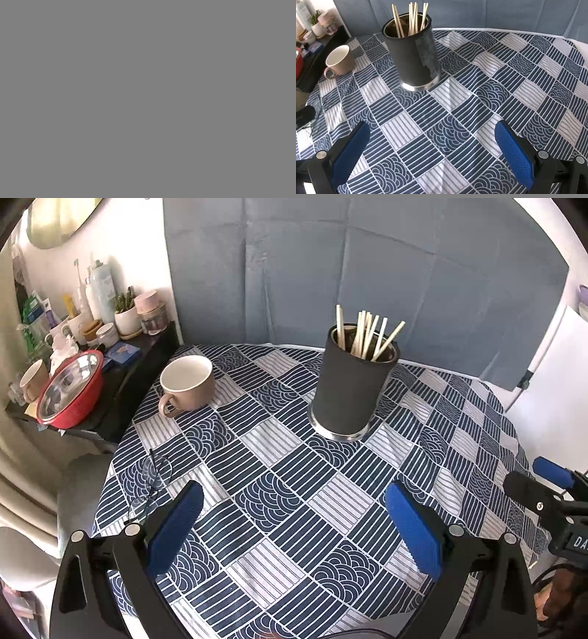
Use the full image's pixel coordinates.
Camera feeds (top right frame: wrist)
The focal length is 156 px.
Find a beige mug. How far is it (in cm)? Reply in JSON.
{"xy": [339, 62], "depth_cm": 42.9}
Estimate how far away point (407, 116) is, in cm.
35.5
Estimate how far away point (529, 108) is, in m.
0.313
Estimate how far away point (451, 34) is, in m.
0.527
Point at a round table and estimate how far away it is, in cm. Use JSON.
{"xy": [519, 72], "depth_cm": 38.2}
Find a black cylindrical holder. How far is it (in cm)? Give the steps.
Position in the image: (414, 60)
Edge pixels: (391, 57), (436, 49)
Size in pixels = sqrt((436 - 391)^2 + (57 - 49)^2) = 46 px
Physical size: about 10.0 cm
Distance from the camera = focal length * physical size / size in pixels = 156 * 10.0 / 46 = 33.9 cm
